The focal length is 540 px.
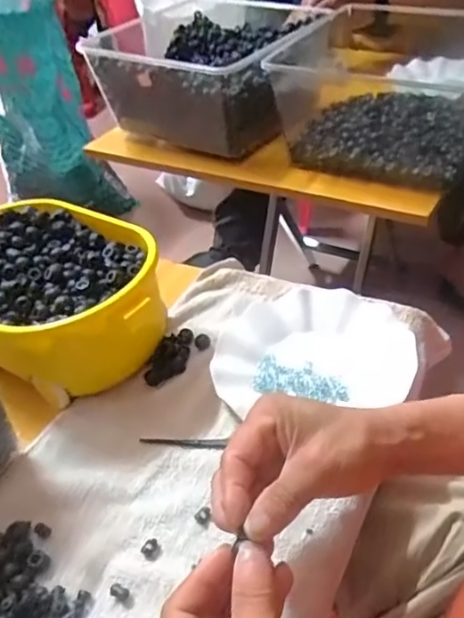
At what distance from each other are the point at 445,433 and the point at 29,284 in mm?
375

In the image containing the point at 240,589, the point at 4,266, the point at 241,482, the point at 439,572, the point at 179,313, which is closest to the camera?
the point at 240,589

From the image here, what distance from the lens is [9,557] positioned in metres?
0.400

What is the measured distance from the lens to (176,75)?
0.834 meters

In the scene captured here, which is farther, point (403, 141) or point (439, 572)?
point (403, 141)

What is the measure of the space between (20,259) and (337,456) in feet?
1.198

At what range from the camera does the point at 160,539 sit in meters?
0.401

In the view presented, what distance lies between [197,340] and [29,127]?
121.6 centimetres

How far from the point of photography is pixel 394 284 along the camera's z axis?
1.342m

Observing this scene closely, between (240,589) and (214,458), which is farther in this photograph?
(214,458)

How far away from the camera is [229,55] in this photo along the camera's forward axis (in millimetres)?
979

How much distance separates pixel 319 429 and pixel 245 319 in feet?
0.772

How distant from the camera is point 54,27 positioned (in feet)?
4.880

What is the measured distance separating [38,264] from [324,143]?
0.488m

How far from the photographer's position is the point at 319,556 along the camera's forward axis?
37.4 cm

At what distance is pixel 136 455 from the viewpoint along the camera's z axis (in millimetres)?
459

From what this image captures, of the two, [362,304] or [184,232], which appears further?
[184,232]

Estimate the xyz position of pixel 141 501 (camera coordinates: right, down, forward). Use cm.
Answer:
(-7.1, 15.4, 42.7)

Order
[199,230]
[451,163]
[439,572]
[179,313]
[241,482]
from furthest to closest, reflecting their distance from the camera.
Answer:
[199,230], [451,163], [179,313], [439,572], [241,482]

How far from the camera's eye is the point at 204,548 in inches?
15.34

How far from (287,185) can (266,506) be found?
58.8 centimetres

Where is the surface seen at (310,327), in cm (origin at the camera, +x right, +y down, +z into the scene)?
(8.1, 2.1, 54.6)

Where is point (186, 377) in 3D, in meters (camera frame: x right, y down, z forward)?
(-0.041, 0.068, 0.520)
